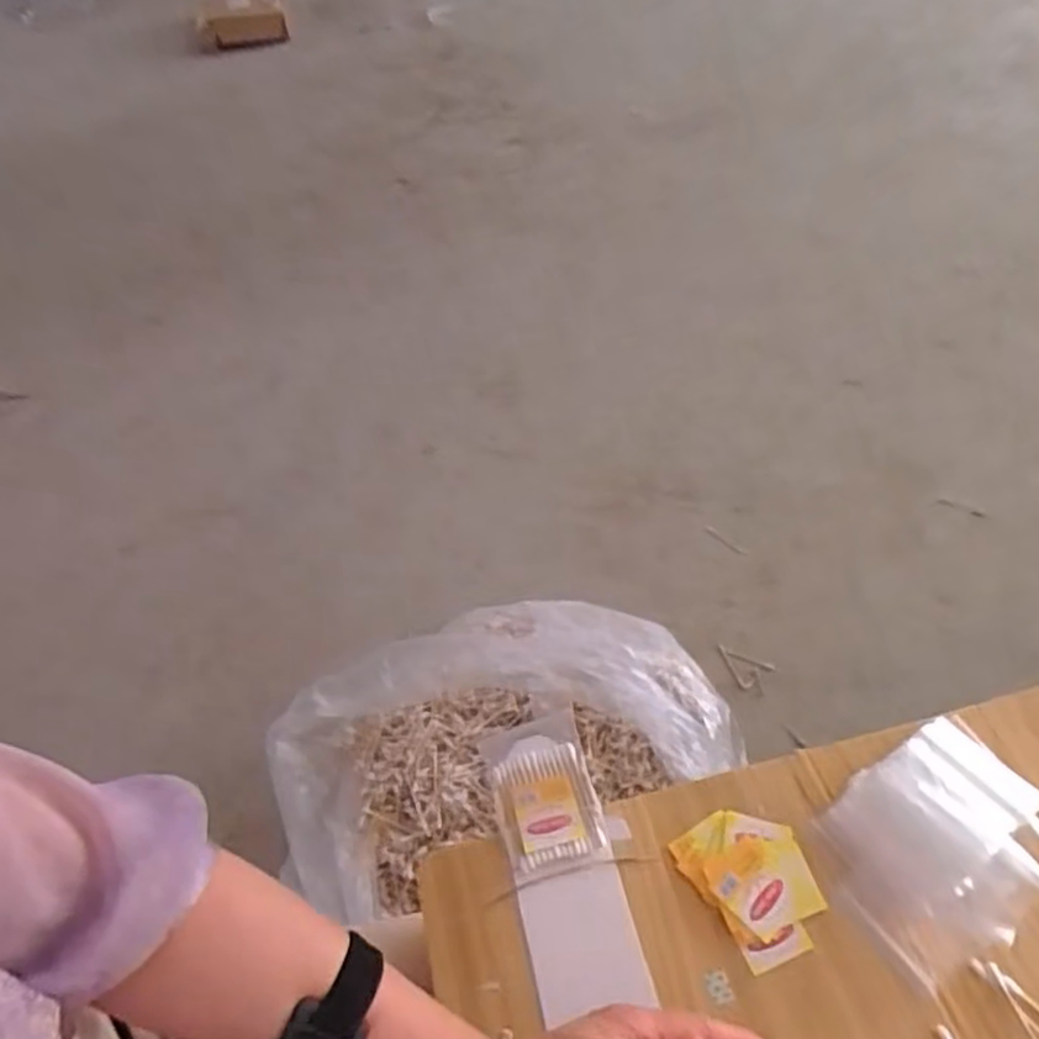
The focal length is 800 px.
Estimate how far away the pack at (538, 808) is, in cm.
49.7
